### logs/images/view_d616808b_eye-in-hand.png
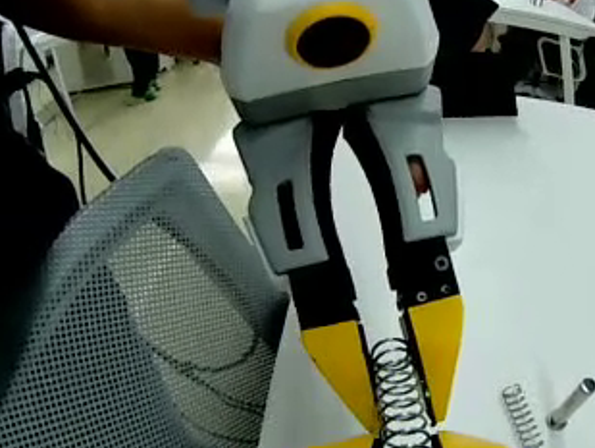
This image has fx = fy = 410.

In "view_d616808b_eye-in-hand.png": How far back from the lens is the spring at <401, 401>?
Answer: Roughly 131mm
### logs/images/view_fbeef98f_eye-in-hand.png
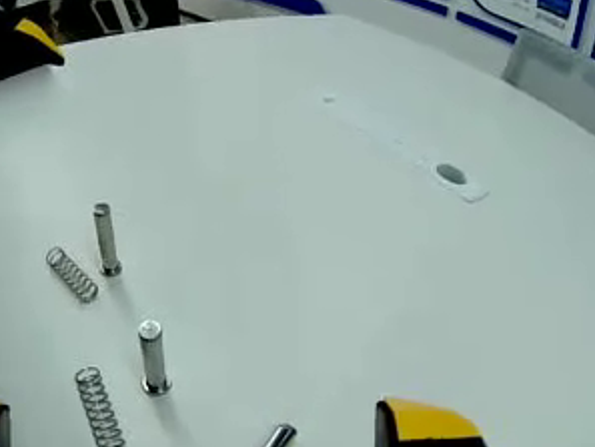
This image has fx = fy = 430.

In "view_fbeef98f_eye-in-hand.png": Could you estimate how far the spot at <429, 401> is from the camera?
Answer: Roughly 250mm
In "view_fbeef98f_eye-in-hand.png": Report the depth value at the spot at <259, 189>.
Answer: Roughly 397mm
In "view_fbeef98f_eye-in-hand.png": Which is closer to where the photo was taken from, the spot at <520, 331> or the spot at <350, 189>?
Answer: The spot at <520, 331>
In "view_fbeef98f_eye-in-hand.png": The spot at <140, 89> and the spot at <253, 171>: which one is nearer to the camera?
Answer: The spot at <253, 171>
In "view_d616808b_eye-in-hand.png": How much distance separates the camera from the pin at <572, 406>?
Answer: Roughly 203mm
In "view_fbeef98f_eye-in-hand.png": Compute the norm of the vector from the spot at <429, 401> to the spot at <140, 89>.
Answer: Roughly 527mm
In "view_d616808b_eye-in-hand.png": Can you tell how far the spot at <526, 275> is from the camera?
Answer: Roughly 342mm
